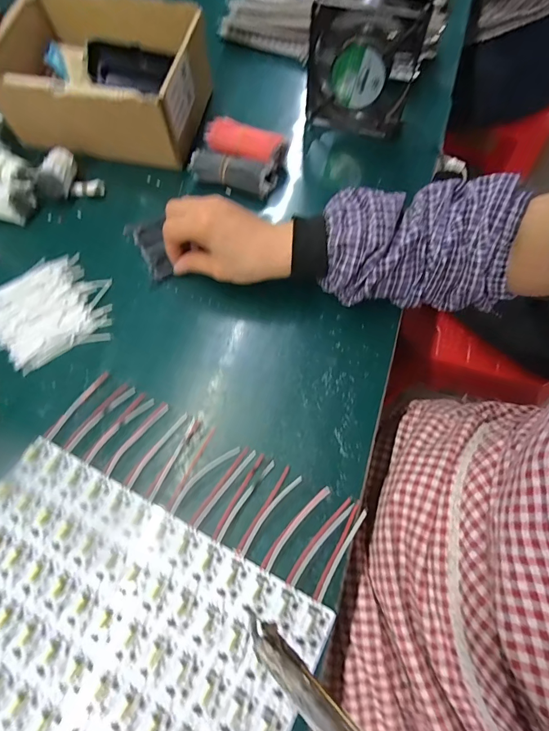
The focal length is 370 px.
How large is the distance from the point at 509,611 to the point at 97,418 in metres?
0.348

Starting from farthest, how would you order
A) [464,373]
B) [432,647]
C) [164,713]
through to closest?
[464,373] → [432,647] → [164,713]

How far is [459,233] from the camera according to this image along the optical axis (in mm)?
320

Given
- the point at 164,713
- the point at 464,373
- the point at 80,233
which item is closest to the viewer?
the point at 164,713

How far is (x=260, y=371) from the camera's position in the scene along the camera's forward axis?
0.355 m

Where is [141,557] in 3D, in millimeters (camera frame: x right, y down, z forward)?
(-107, 155, 281)

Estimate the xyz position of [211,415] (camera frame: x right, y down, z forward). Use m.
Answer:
(-0.058, 0.047, 0.334)

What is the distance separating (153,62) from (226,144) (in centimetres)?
14.3

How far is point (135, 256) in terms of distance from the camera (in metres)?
0.416

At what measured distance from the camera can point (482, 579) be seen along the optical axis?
26.8cm

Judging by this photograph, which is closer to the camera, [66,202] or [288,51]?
[66,202]

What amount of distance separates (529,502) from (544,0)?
98.1 cm

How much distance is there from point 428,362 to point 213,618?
1.715 feet

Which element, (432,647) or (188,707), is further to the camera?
(432,647)

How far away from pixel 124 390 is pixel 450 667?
359mm

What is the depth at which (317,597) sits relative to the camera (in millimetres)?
268

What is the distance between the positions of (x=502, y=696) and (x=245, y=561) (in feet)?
0.663

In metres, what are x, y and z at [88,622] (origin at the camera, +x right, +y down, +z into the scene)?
(-0.140, 0.194, 0.260)

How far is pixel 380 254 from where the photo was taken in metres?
0.327

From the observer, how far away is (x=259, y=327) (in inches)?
14.82

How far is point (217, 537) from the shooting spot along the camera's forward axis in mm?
287

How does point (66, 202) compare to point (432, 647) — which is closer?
point (432, 647)

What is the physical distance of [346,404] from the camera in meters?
0.338
